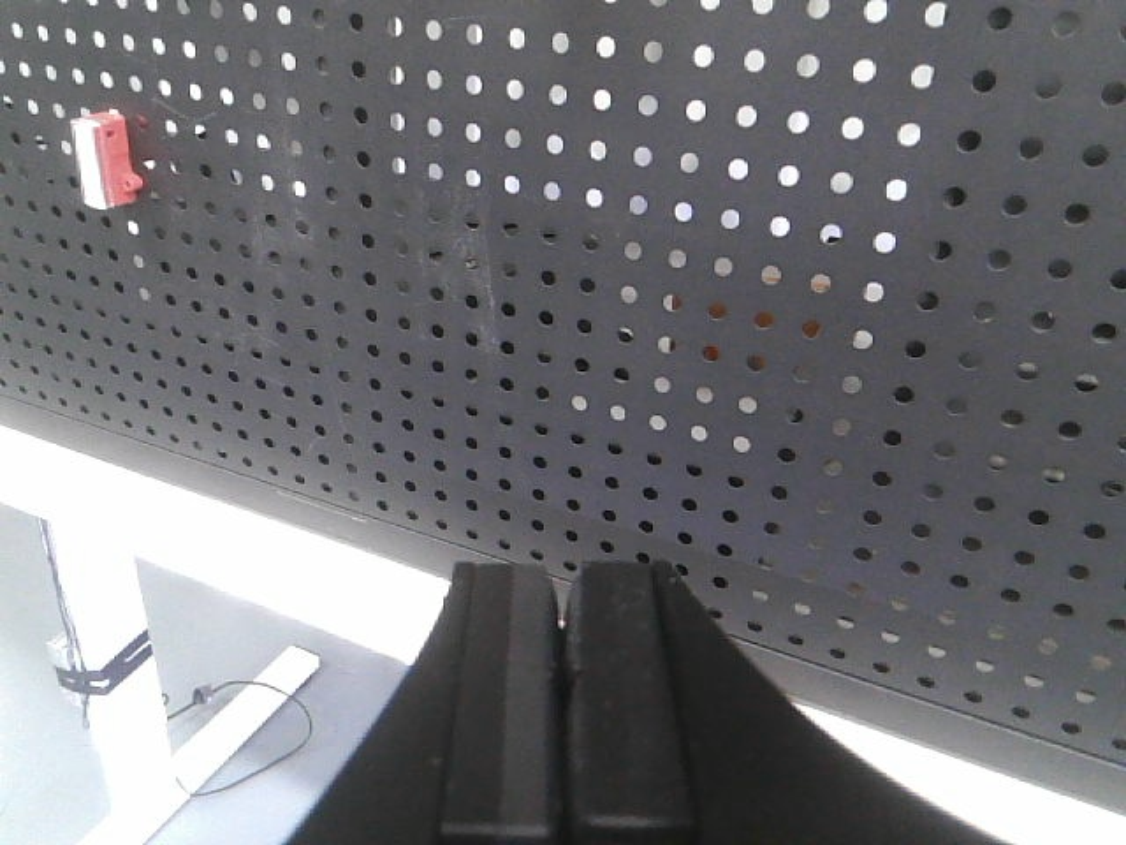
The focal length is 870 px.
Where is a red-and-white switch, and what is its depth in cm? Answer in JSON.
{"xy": [106, 157], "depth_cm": 36.3}
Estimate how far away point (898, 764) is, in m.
0.333
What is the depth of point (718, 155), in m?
0.277
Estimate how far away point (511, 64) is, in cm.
29.4
